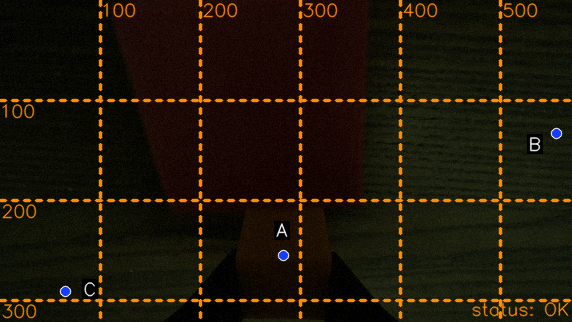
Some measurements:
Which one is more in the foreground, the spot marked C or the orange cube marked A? The orange cube marked A.
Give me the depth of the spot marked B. 85 mm.
